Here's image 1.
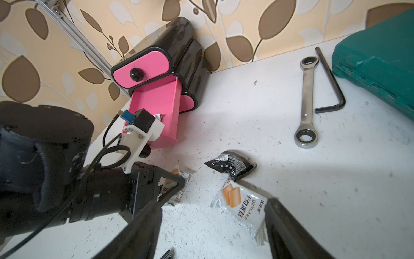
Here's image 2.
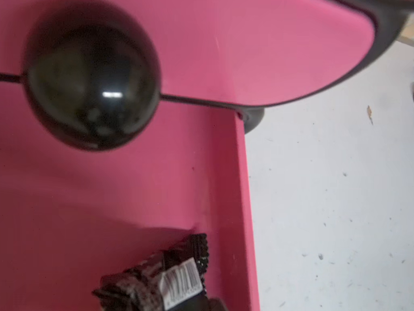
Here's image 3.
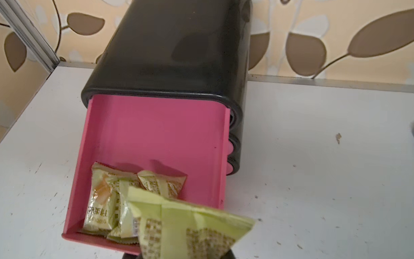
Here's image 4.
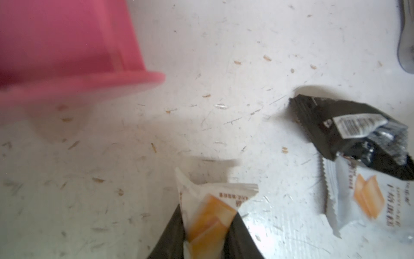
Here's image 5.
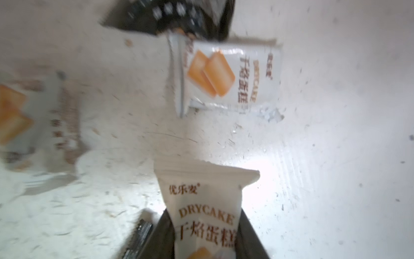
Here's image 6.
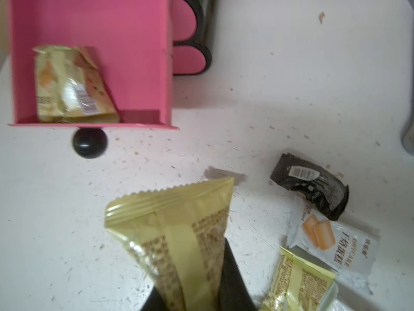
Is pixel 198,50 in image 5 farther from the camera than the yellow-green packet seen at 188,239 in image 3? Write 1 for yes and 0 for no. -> 1
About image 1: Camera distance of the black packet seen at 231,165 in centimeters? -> 25 centimeters
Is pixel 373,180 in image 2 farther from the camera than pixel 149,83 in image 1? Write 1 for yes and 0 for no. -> 0
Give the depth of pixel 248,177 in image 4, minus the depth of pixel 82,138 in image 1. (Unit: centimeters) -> -4 centimeters
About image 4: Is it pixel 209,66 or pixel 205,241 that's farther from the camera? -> pixel 209,66
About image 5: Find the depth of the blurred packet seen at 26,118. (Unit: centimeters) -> 10 centimeters
